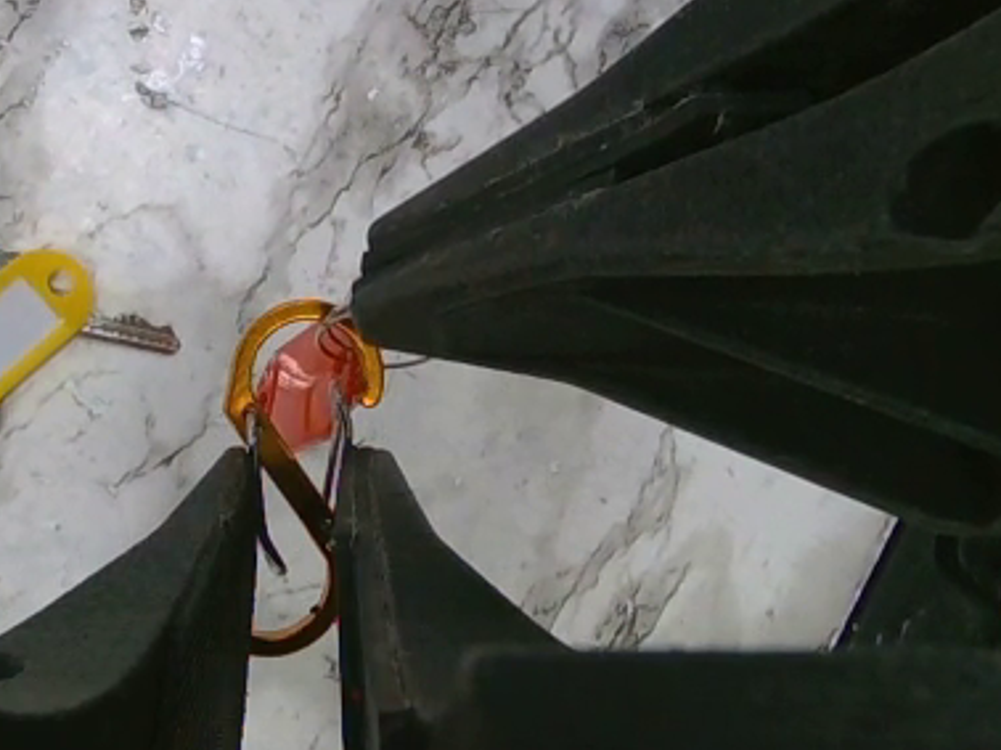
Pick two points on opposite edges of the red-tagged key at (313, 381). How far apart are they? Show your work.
True size ≈ 1.2 cm
Opposite edges: (283, 347), (335, 407)
Size in the image = √((335 − 283)² + (407 − 347)²) = 79 px
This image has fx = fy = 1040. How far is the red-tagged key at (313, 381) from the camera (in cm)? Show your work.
Distance = focal length × true size ÷ size in the image = 1040 × 1.2 ÷ 79 = 15.8 cm
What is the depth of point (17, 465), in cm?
23.9
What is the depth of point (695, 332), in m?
0.108
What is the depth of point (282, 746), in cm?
25.1
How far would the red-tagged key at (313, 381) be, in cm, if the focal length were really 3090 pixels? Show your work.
Distance = focal length × true size ÷ size in the image = 3090 × 1.2 ÷ 79 = 46.9 cm
